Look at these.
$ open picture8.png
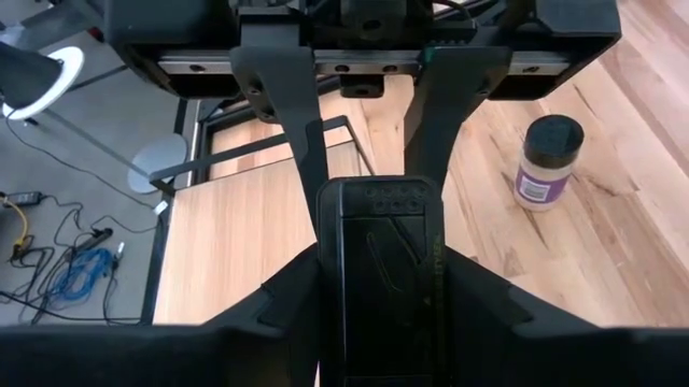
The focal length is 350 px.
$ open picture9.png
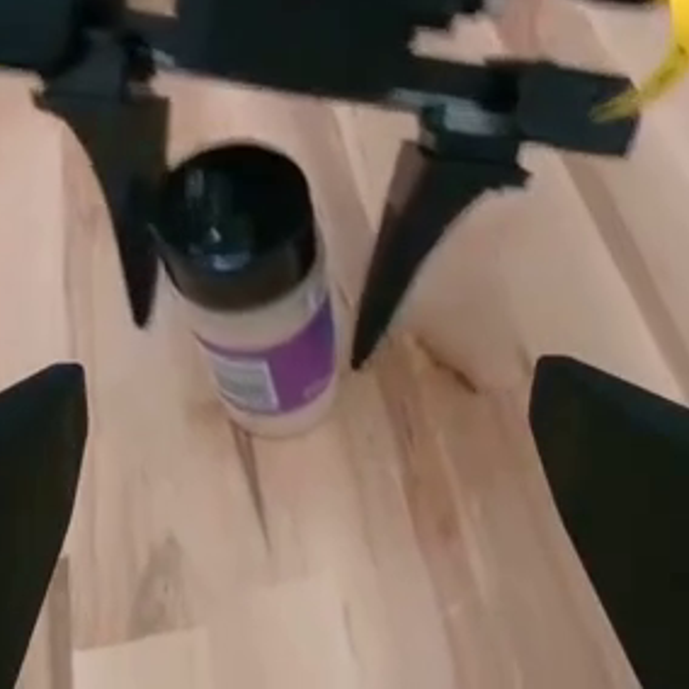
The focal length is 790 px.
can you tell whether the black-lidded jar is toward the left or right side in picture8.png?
right
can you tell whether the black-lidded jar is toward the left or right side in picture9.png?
left
